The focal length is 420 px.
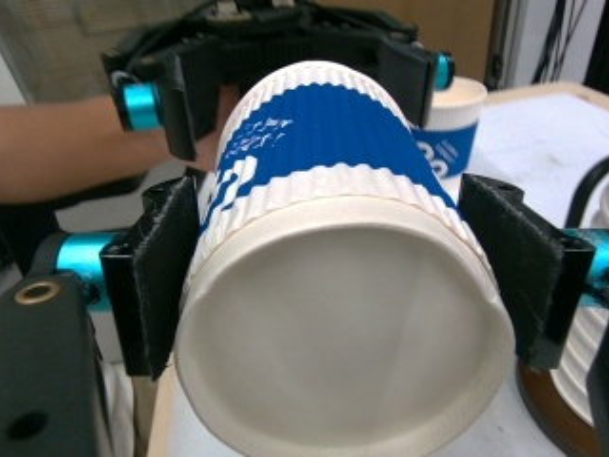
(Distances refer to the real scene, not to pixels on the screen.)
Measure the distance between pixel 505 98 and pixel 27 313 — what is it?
65.1 centimetres

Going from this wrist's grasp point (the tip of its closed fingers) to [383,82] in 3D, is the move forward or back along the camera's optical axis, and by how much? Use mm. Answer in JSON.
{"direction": "forward", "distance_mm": 56}

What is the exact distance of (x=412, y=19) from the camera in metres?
1.714

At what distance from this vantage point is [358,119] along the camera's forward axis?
0.303 ft

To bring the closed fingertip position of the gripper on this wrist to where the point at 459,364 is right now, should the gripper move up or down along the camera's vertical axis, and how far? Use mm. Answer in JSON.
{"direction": "down", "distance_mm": 19}

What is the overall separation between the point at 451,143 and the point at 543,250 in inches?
12.59

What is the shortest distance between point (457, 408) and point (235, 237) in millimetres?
56

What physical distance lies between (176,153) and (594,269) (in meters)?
0.115

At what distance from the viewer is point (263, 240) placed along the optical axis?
62mm

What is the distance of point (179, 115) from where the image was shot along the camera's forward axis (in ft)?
0.413

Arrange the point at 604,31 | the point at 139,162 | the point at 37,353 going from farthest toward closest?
the point at 604,31, the point at 139,162, the point at 37,353

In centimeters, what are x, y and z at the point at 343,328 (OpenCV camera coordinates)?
(0.7, 1.7, 7.3)

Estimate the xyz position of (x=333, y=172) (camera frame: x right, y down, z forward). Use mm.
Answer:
(5, -10, 71)

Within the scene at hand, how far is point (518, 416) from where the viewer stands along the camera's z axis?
223mm

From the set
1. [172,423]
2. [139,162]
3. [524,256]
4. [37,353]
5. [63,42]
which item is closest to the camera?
[37,353]

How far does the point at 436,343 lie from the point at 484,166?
0.411m

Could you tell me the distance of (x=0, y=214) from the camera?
1.315 feet

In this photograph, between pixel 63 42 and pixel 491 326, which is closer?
pixel 491 326

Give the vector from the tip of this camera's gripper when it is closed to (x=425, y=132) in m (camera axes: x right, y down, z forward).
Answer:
(0.101, -0.092, 0.257)

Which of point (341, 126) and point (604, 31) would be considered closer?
point (341, 126)

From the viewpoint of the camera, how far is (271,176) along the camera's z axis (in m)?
0.074

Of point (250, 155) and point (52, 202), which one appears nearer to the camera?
point (250, 155)

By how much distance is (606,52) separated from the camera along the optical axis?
122.7 centimetres

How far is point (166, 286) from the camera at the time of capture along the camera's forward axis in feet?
0.271

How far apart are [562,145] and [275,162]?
0.484m

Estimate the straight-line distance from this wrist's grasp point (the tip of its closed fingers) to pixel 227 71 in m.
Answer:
0.117

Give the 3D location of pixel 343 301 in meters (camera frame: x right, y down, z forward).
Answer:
(0.007, 0.012, 0.070)
